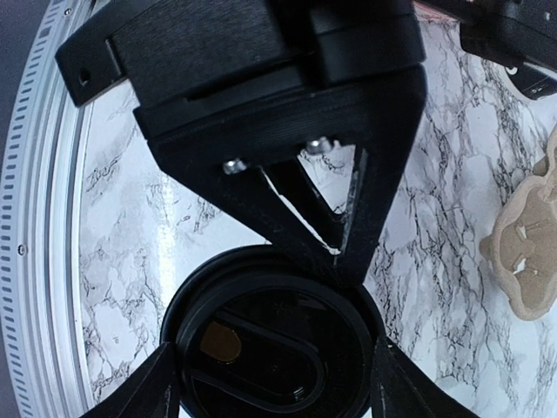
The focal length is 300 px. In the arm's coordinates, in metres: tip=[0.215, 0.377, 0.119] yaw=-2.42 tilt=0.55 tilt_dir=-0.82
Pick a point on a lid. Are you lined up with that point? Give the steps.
Lid: at (271, 347)
Going straight down, the gripper lands at: (274, 352)
Gap right in the image: about -0.001 m
Gap up in the image: about 0.002 m
Image right, in the arm's axes = (cos(yaw), sin(yaw)) = (cos(-2.42), sin(-2.42)) = (-0.751, -0.661)
Image up, in the arm's axes = (-sin(yaw), cos(yaw)) = (0.661, -0.751)
Move = gap right * image right + gap up * image up = -0.001 * (-0.751, -0.661) + 0.002 * (0.661, -0.751) = (0.002, -0.001) m
New position = tip + move = (0.215, 0.377) + (0.002, -0.001) = (0.217, 0.376) m
Distance to move = sqrt(0.002^2 + (-0.001)^2) = 0.002 m
Lined up (within 0.02 m)? 0.002 < 0.02, so yes
